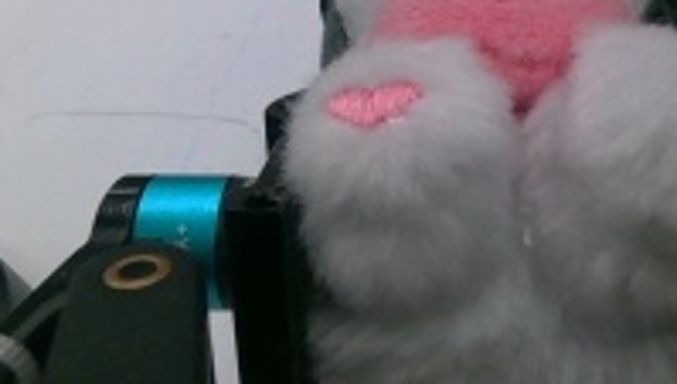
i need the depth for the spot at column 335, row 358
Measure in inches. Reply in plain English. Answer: The distance from the camera to the spot at column 335, row 358 is 3.0 in.
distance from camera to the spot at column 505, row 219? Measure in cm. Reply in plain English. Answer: The spot at column 505, row 219 appears at a camera distance of 6.5 cm.
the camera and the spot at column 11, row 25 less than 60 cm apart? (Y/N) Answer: Y
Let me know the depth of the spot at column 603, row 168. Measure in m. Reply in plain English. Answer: The spot at column 603, row 168 sits 0.060 m from the camera.
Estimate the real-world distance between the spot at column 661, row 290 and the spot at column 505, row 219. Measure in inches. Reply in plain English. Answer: The actual distance between the spot at column 661, row 290 and the spot at column 505, row 219 is close to 0.6 in.
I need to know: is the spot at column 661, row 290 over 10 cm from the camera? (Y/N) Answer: N
